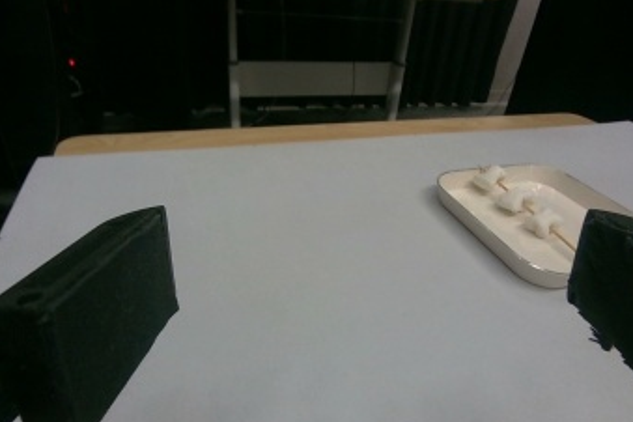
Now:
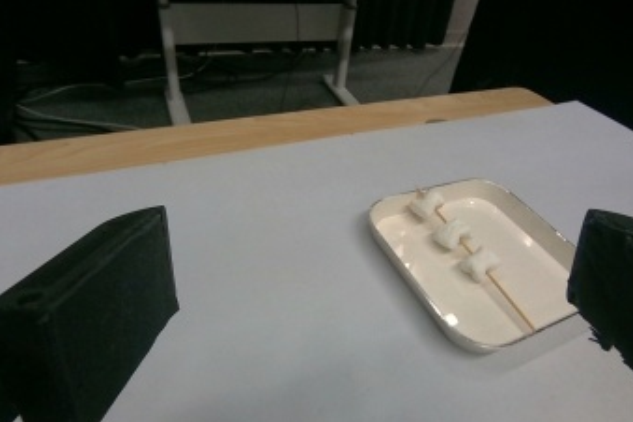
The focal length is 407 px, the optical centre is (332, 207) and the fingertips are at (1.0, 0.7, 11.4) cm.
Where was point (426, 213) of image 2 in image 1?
[489, 184]
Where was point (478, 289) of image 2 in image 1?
[543, 244]
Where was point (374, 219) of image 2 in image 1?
[443, 185]
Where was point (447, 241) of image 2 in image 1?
[511, 204]
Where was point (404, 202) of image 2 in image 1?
[468, 178]
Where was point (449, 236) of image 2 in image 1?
[512, 199]
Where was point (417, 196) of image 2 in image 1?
[480, 172]
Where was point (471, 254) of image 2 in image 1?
[534, 214]
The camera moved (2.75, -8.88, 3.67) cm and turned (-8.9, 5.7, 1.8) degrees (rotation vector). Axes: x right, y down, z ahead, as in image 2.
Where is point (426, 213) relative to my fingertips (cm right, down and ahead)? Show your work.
Same point in image 1: (489, 184)
Lens distortion: small
Corrected for the turn = (489, 184) rotated by (8.9, -5.7, -1.8) degrees = (445, 117)
Parallax in y = 117 - 213 = -96 px
Pixels from centre = 117 - 207 = -90 px
Depth = (focal length × move down - pixels from centre × move ahead) / parallax = (407 × (-8.88) - (-90) × 3.67) / (-96) = (-3614.16 - (-330.3)) / (-96) = -3283.86 / (-96) = 34.2 cm
Right of the camera = (x - centre x) × depth / focal length = (426 - 332) × 34.2 / 407 = 7.9 cm
Down from the camera = (y - centre y) × depth / focal length = (213 - 207) × 34.2 / 407 = 0.5 cm
From the fingertips = (right, down, depth) - fingertips = (7.9, 0.5, 34.2) - (1.0, 0.7, 11.4) = (6.9, -0.2, 22.8) cm
Would closing now pinch that exact spot? no
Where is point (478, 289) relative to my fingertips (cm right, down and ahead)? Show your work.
Same point in image 1: (543, 244)
Lens distortion: small
Corrected for the turn = (543, 244) rotated by (8.9, -5.7, -1.8) degrees = (494, 175)
Parallax in y = 175 - 289 = -114 px
Pixels from centre = 175 - 207 = -32 px
Depth = (focal length × move down - pixels from centre × move ahead) / parallax = (407 × (-8.88) - (-32) × 3.67) / (-114) = (-3614.16 - (-117.44)) / (-114) = -3496.72 / (-114) = 30.7 cm
Right of the camera = (x - centre x) × depth / focal length = (478 - 332) × 30.7 / 407 = 11.0 cm
Down from the camera = (y - centre y) × depth / focal length = (289 - 207) × 30.7 / 407 = 6.2 cm
From the fingertips = (right, down, depth) - fingertips = (11.0, 6.2, 30.7) - (1.0, 0.7, 11.4) = (10.0, 5.5, 19.3) cm
Would closing now pinch that exact spot? no
